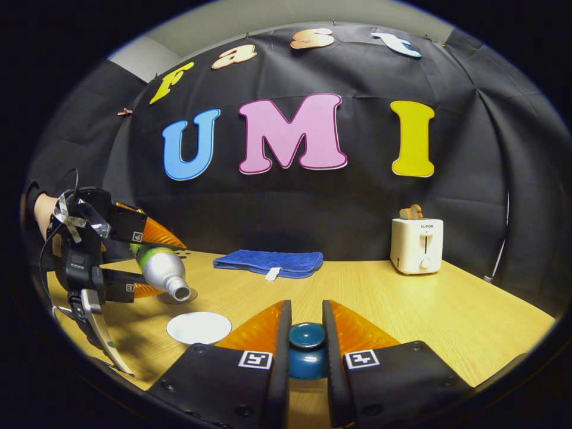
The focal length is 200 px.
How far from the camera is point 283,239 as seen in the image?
716 millimetres

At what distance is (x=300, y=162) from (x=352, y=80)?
16.71 inches

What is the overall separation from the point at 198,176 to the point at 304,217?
0.48 m

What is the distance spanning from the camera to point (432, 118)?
0.45 metres

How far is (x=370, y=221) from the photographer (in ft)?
2.04

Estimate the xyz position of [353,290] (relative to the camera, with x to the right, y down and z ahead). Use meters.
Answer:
(0.157, 0.205, 0.399)

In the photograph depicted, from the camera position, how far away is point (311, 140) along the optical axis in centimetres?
59.7

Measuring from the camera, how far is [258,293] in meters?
0.41

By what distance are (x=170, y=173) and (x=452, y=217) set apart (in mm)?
1199

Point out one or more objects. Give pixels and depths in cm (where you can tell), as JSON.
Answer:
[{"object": "bottle", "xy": [161, 271], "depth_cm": 21.2}, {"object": "worktop", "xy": [429, 310], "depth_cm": 23.6}, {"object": "small white toaster", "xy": [416, 245], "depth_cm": 41.7}, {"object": "coaster", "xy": [193, 295]}, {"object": "white cup", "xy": [199, 328]}, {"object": "dark teal lid", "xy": [306, 339], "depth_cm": 8.9}]

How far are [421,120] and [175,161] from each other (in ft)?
3.33

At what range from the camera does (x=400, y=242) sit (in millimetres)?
483

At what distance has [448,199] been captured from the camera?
1.641 ft

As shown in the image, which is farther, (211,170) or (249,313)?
(211,170)

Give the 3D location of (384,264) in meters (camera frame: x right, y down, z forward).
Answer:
(0.340, 0.198, 0.583)

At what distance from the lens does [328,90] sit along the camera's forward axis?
54.0 cm

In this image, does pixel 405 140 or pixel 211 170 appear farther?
pixel 211 170

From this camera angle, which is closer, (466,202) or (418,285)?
(418,285)
